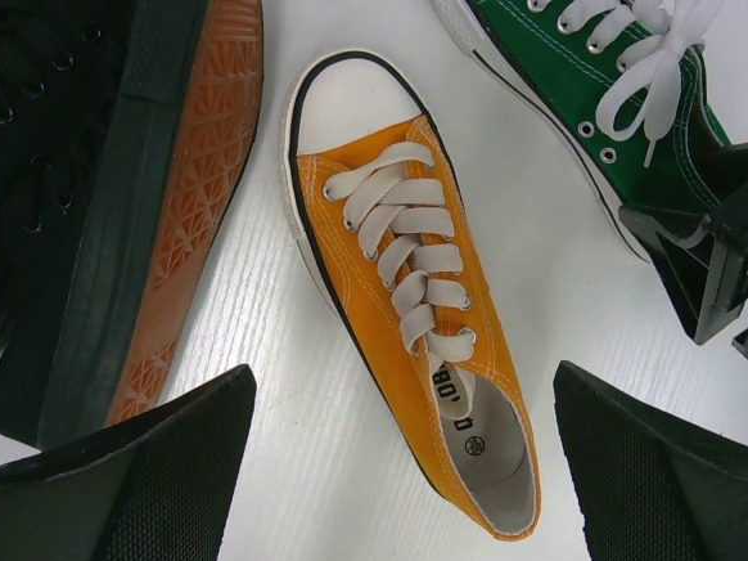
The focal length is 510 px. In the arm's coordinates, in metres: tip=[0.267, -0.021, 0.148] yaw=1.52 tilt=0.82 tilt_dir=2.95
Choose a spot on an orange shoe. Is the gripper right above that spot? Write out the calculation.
Orange shoe: pixel (399, 259)
Spot straight below the gripper: (371, 335)
Gap right in the picture ≈ 0.011 m
Gap up in the picture ≈ 0.037 m
Picture right, in the arm's axes = (cos(yaw), sin(yaw)) = (cos(1.52), sin(1.52)) = (0.051, 0.999)
Picture up, in the arm's axes = (-sin(yaw), cos(yaw)) = (-0.999, 0.051)
Move = gap right × picture right + gap up × picture up = 0.011 × (0.051, 0.999) + 0.037 × (-0.999, 0.051) = (-0.036, 0.013) m
New position = tip + move = (0.267, -0.021) + (-0.036, 0.013) = (0.231, -0.008) m
Length of the move = √((-0.036)² + 0.013²) = 0.038 m
Lined up (within 0.02 m)? 0.038 ≥ 0.02, so no
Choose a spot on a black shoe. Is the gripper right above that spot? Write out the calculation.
Black shoe: pixel (142, 194)
Spot straight below the gripper: (371, 335)
Gap right in the picture ≈ -0.088 m
Gap up in the picture ≈ 0.059 m
Picture right, in the arm's axes = (cos(yaw), sin(yaw)) = (cos(1.52), sin(1.52)) = (0.051, 0.999)
Picture up, in the arm's axes = (-sin(yaw), cos(yaw)) = (-0.999, 0.051)
Move = gap right × picture right + gap up × picture up = -0.088 × (0.051, 0.999) + 0.059 × (-0.999, 0.051) = (-0.063, -0.085) m
New position = tip + move = (0.267, -0.021) + (-0.063, -0.085) = (0.204, -0.106) m
Length of the move = √((-0.063)² + (-0.085)²) = 0.106 m
Lined up (within 0.02 m)? 0.106 ≥ 0.02, so no
